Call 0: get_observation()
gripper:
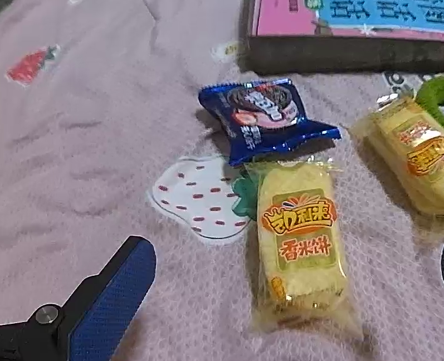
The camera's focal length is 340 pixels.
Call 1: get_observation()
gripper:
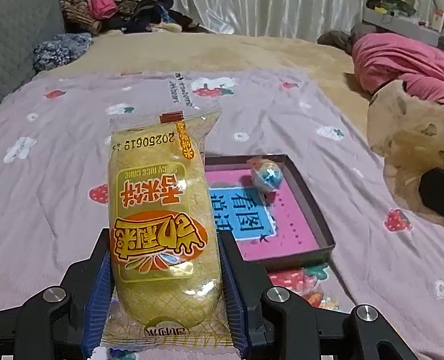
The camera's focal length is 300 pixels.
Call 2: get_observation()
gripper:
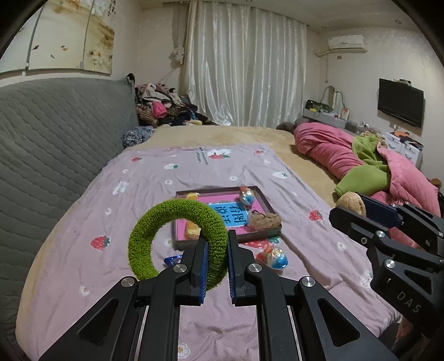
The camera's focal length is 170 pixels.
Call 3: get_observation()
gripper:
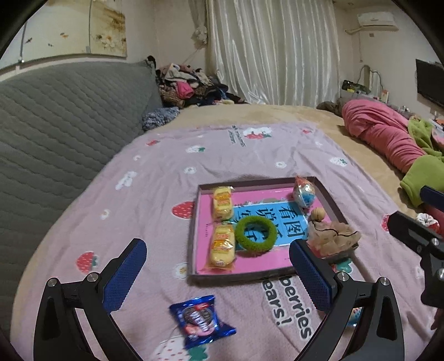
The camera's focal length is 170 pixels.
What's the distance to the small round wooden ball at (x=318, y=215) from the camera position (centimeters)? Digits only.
30.5
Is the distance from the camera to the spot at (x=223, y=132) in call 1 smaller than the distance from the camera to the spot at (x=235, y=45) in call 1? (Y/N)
Y
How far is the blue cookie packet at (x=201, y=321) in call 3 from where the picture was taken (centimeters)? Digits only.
17.8
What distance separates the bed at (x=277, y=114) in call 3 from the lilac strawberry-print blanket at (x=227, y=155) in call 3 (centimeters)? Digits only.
77.9
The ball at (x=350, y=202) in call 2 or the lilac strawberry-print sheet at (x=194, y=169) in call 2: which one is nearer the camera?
ball
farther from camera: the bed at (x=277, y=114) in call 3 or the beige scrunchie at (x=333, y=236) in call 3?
bed
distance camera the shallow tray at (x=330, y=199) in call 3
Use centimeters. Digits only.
33.7
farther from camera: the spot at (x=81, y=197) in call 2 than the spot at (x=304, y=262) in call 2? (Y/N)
Y
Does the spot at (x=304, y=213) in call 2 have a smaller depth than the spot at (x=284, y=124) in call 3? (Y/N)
Y
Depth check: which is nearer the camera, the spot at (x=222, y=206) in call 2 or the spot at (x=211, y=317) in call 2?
spot at (x=211, y=317) in call 2
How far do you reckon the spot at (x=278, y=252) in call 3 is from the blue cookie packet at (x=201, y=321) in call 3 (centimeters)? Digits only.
17.6
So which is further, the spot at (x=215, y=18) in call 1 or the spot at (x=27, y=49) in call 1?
spot at (x=215, y=18) in call 1
